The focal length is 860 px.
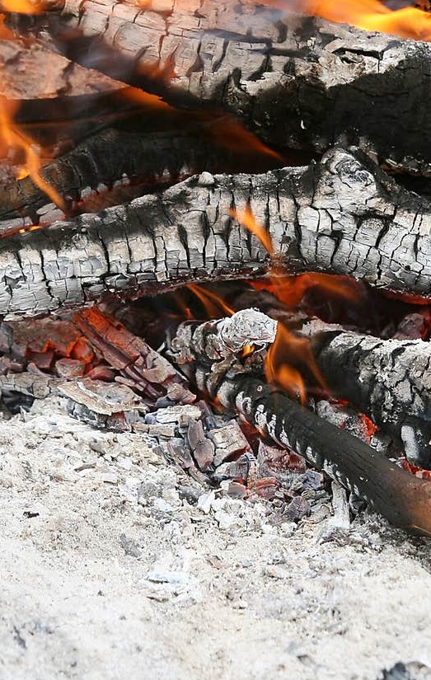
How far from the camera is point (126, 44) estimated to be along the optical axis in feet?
9.37

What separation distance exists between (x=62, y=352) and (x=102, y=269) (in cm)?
49

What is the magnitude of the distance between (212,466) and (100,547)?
0.57 meters

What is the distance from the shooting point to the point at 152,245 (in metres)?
2.79

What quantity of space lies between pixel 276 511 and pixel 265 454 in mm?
283

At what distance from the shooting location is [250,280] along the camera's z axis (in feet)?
10.2

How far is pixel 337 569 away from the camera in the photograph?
2070 millimetres

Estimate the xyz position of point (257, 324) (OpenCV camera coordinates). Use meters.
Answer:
(0.13, -0.05, 2.66)

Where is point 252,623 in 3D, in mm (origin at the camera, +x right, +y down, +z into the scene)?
(82, 608, 1900)

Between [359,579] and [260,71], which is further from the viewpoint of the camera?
[260,71]

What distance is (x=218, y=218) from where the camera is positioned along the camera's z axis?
2796 millimetres

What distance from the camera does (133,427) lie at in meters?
2.76

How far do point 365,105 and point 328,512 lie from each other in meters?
1.33

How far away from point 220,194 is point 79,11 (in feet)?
2.54

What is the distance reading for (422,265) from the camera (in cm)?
276

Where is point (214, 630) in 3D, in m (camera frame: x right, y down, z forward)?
(0.00, 0.61, 1.88)

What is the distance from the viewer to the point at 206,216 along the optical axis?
2.79m

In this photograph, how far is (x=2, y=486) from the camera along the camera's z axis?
2325 millimetres

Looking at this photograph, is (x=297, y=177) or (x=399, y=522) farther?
(x=297, y=177)

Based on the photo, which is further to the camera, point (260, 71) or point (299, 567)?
point (260, 71)

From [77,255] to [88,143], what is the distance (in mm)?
554
